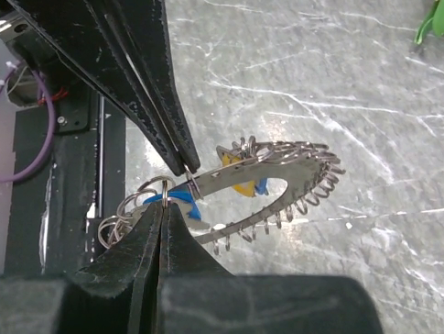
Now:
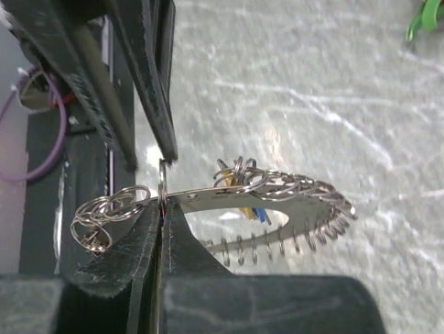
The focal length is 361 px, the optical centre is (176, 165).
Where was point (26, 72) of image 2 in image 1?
[14, 66]
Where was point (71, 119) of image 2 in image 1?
[60, 118]
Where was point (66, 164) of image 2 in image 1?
[54, 166]
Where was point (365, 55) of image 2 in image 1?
[370, 59]
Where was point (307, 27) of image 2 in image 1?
[310, 26]
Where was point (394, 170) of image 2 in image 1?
[394, 184]
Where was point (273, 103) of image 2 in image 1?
[270, 107]
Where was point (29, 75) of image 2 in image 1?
[17, 70]
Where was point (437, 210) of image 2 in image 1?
[437, 229]
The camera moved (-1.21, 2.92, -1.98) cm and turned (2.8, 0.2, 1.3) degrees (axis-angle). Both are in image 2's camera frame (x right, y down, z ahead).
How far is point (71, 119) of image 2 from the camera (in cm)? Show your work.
Same point in image 1: (60, 118)
Lens distortion: small
With the camera's turn undone = (60, 118) rotated by (-2.8, -0.2, -1.3) degrees = (58, 138)
Shift in y = 138 - 119 = 19 px
Pixels from centre = 138 - 165 = -27 px
Depth = (focal length * move down - pixels from centre * move ahead) / shift = (361 * 2.92 - (-27) * (-1.98)) / 19 = (1054.12 - 53.46) / 19 = 1000.66 / 19 = 52.7 cm
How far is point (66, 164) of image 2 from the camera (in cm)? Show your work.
Same point in image 1: (54, 166)
Lens distortion: small
With the camera's turn undone = (54, 166) rotated by (-2.8, -0.2, -1.3) degrees = (53, 186)
Shift in y = 186 - 164 = 22 px
Pixels from centre = 186 - 165 = 21 px
Depth = (focal length * move down - pixels from centre * move ahead) / shift = (361 * 2.92 - 21 * (-1.98)) / 22 = (1054.12 - (-41.58)) / 22 = 1095.7 / 22 = 49.8 cm
